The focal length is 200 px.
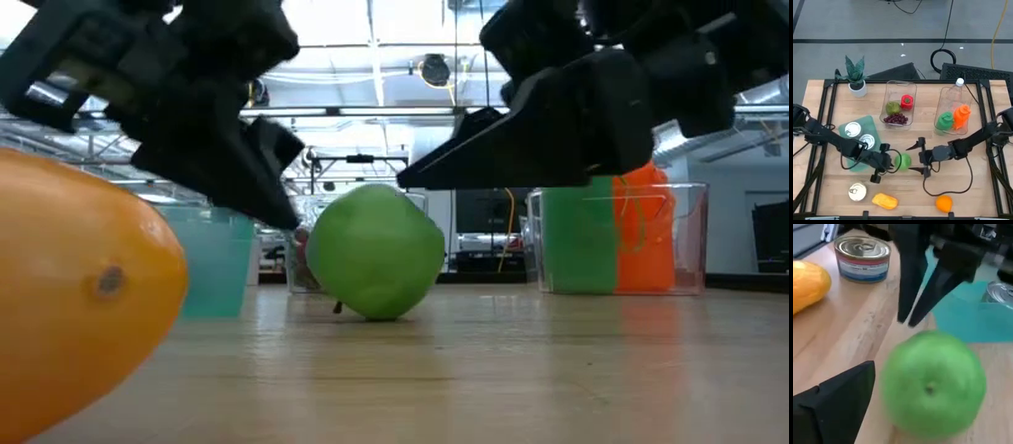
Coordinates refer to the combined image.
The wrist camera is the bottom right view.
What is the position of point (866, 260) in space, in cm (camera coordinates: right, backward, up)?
(-5.1, -29.2, 10.5)

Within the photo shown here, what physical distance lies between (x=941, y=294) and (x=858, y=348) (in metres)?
0.109

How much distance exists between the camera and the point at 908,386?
0.396 feet

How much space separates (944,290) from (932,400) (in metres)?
0.096

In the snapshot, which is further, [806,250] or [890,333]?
[806,250]

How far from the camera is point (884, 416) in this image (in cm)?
16.9

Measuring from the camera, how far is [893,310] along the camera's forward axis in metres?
0.277

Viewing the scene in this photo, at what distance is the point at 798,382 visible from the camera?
18.5cm

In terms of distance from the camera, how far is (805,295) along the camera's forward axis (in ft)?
0.757

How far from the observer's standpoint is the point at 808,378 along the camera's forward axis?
0.189m

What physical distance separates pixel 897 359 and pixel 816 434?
0.071m

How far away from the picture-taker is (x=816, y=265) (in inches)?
9.89

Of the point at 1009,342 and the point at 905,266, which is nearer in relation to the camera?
the point at 905,266

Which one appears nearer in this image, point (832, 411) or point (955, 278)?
point (832, 411)

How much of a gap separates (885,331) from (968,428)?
0.141m

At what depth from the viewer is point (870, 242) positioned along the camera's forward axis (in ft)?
1.079

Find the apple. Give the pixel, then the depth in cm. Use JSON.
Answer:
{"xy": [932, 384], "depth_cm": 11.9}

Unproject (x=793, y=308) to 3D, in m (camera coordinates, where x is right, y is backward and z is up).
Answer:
(-0.115, -0.227, 0.027)
